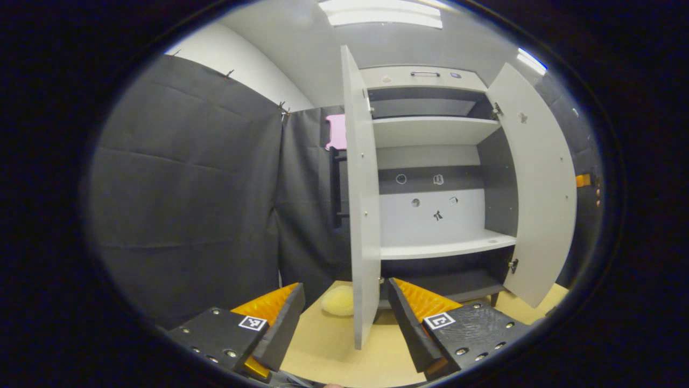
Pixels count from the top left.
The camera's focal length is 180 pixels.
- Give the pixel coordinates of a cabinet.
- (x=430, y=161)
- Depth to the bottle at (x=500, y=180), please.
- I don't see any bottle in this image.
